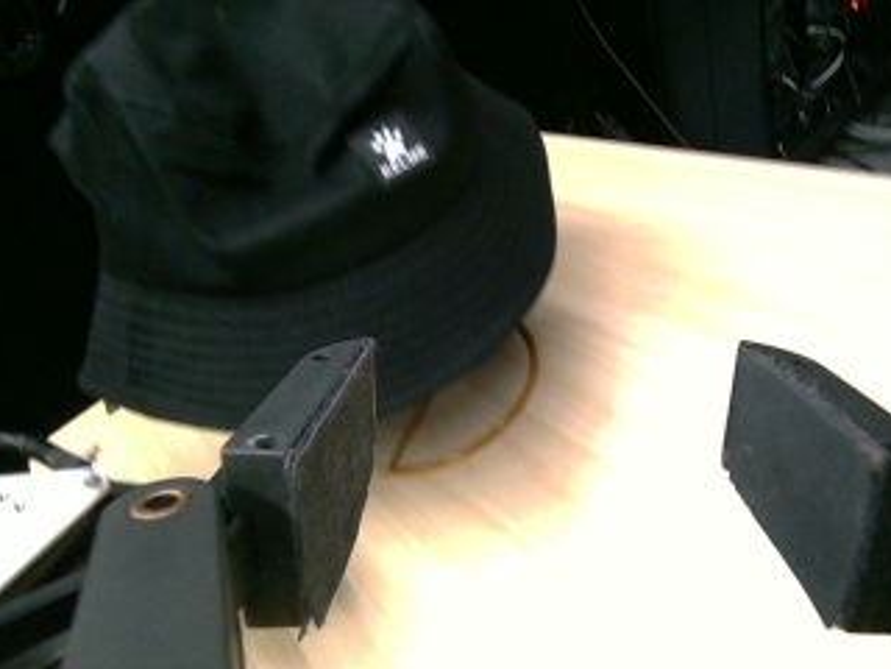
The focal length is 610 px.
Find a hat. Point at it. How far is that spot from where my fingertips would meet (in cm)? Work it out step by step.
Where the fingertips would meet: at (539, 369), depth ~ 11.2 cm
Hat: at (307, 210), depth ~ 27.1 cm
Forward = object depth - fingertip depth = 27.1 - 11.2 = 15.9 cm
Right of the fingertips ~ -9.1 cm
Down from the fingertips ~ -6.2 cm
Distance = sqrt(forward**2 + right**2 + down**2) = sqrt(15.9**2 + (-9.1)**2 + (-6.2)**2) = 19.3 cm
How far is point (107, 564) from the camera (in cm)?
5.5
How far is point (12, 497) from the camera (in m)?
0.248
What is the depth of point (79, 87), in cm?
25.6
